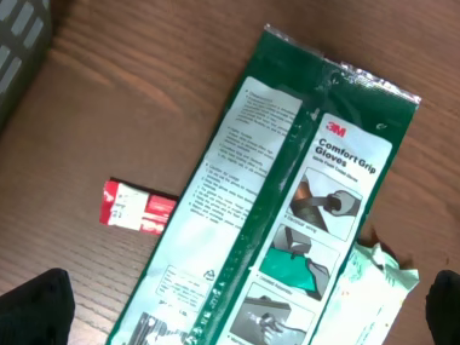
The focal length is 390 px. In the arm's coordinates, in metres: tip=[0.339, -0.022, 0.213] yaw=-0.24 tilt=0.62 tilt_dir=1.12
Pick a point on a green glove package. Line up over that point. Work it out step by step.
Green glove package: at (226, 304)
Where the gripper would land: (205, 239)
Gap right in the image ~ 0.017 m
Gap up in the image ~ -0.046 m
Image right, in the arm's axes = (cos(yaw), sin(yaw)) = (cos(-0.24), sin(-0.24)) = (0.971, -0.238)
Image up, in the arm's axes = (-sin(yaw), cos(yaw)) = (0.238, 0.971)
Move = gap right * image right + gap up * image up = 0.017 * (0.971, -0.238) + (-0.046) * (0.238, 0.971) = (0.006, -0.049) m
Goal = tip + move = (0.339, -0.022) + (0.006, -0.049) = (0.345, -0.071) m
Length of the move = sqrt(0.006**2 + (-0.049)**2) = 0.049 m
Lined up before moving (within 0.02 m)? 0.049 >= 0.02, so no
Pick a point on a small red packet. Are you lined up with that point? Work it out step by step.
Small red packet: at (138, 208)
Where the gripper would land: (205, 239)
Gap right in the image ~ -0.052 m
Gap up in the image ~ 0.022 m
Image right, in the arm's axes = (cos(yaw), sin(yaw)) = (cos(-0.24), sin(-0.24)) = (0.971, -0.238)
Image up, in the arm's axes = (-sin(yaw), cos(yaw)) = (0.238, 0.971)
Move = gap right * image right + gap up * image up = -0.052 * (0.971, -0.238) + 0.022 * (0.238, 0.971) = (-0.045, 0.034) m
Goal = tip + move = (0.339, -0.022) + (-0.045, 0.034) = (0.294, 0.012) m
Length of the move = sqrt((-0.045)**2 + 0.034**2) = 0.056 m
Lined up (within 0.02 m)? 0.056 >= 0.02, so no
